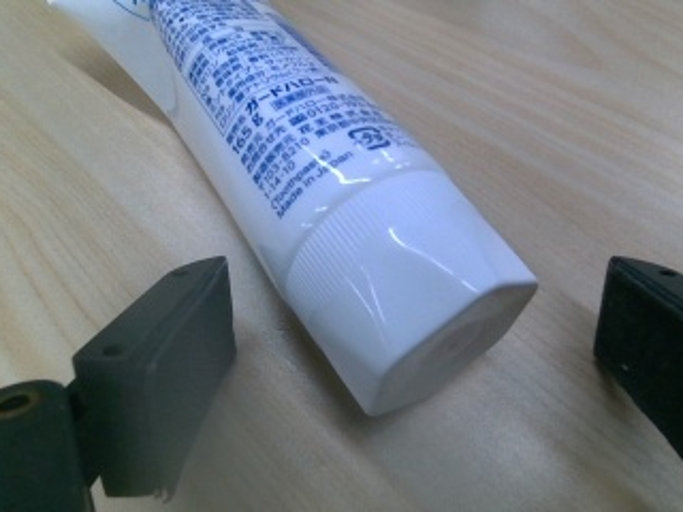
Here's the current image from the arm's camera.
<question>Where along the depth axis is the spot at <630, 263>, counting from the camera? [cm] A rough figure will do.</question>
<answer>8</answer>
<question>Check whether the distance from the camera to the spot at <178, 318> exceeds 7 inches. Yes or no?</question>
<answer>No.</answer>
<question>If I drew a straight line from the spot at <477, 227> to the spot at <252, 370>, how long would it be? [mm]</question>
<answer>58</answer>
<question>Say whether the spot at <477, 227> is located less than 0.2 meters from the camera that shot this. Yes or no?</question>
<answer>Yes.</answer>
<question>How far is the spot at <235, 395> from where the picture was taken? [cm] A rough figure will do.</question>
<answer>10</answer>
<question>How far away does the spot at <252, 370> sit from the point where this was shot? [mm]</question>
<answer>103</answer>
